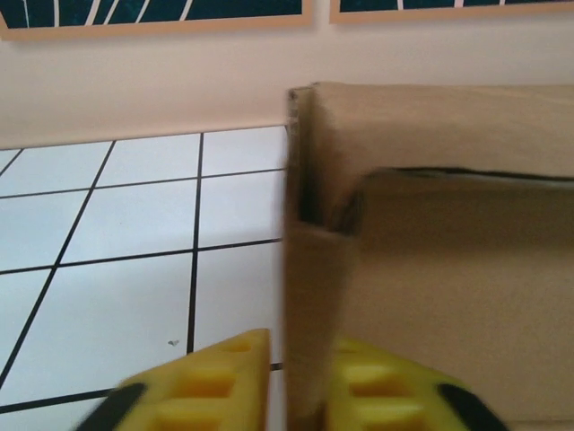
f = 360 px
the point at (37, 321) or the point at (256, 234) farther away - The point at (256, 234)
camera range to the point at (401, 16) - 41.0 centimetres
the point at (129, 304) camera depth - 22.5 centimetres
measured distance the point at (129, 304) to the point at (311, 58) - 34.1 centimetres
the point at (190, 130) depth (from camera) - 44.7 centimetres
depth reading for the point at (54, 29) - 36.6 centimetres
